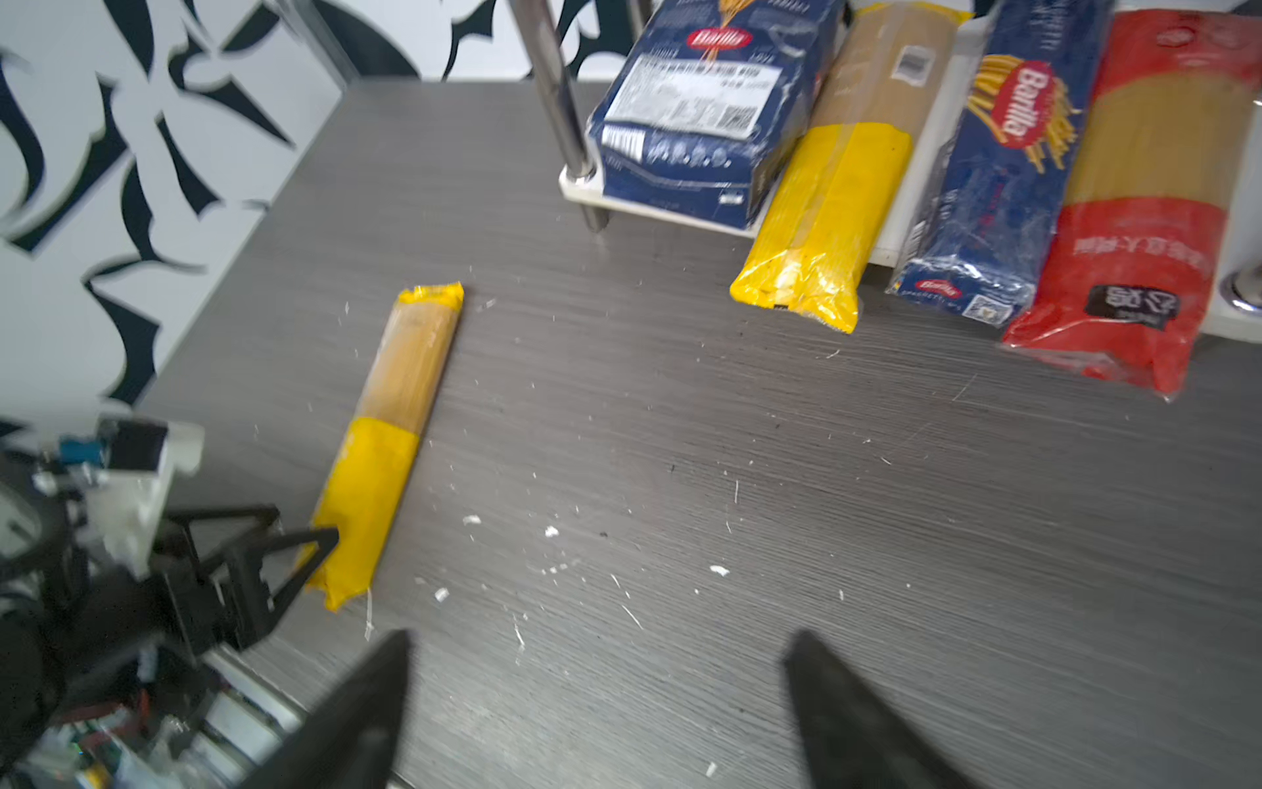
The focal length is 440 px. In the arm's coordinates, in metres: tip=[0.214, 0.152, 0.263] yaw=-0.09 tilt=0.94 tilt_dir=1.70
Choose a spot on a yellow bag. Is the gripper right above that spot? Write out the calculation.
Yellow bag: pixel (819, 225)
Spot straight below the gripper: (697, 630)
Offset right in the picture ≈ 0.113 m
Offset up in the picture ≈ 0.236 m
Picture right, in the arm's axes = (cos(yaw), sin(yaw)) = (cos(-0.09), sin(-0.09)) = (0.996, -0.090)
Picture up, in the arm's axes = (-sin(yaw), cos(yaw)) = (0.090, 0.996)
Move = offset right × picture right + offset up × picture up = 0.113 × (0.996, -0.090) + 0.236 × (0.090, 0.996) = (0.134, 0.225) m
Goal = tip + move = (0.214, 0.152) + (0.134, 0.225) = (0.348, 0.377) m
Length of the move = √(0.134² + 0.225²) = 0.262 m
Lined up (within 0.02 m)? 0.262 ≥ 0.02, so no
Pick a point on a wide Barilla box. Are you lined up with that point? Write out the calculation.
Wide Barilla box: pixel (689, 130)
Spot straight below the gripper: (697, 630)
Offset right in the picture ≈ 0.035 m
Offset up in the picture ≈ 0.305 m
Picture right, in the arm's axes = (cos(yaw), sin(yaw)) = (cos(-0.09), sin(-0.09)) = (0.996, -0.090)
Picture up, in the arm's axes = (-sin(yaw), cos(yaw)) = (0.090, 0.996)
Move = offset right × picture right + offset up × picture up = 0.035 × (0.996, -0.090) + 0.305 × (0.090, 0.996) = (0.062, 0.301) m
Goal = tip + move = (0.214, 0.152) + (0.062, 0.301) = (0.276, 0.453) m
Length of the move = √(0.062² + 0.301²) = 0.307 m
Lined up (within 0.02 m)? 0.307 ≥ 0.02, so no
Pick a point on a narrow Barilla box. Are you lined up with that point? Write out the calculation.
Narrow Barilla box: pixel (1004, 178)
Spot straight below the gripper: (697, 630)
Offset right in the picture ≈ 0.219 m
Offset up in the picture ≈ 0.237 m
Picture right, in the arm's axes = (cos(yaw), sin(yaw)) = (cos(-0.09), sin(-0.09)) = (0.996, -0.090)
Picture up, in the arm's axes = (-sin(yaw), cos(yaw)) = (0.090, 0.996)
Move = offset right × picture right + offset up × picture up = 0.219 × (0.996, -0.090) + 0.237 × (0.090, 0.996) = (0.239, 0.216) m
Goal = tip + move = (0.214, 0.152) + (0.239, 0.216) = (0.453, 0.368) m
Length of the move = √(0.239² + 0.216²) = 0.322 m
Lined up (within 0.02 m)? 0.322 ≥ 0.02, so no
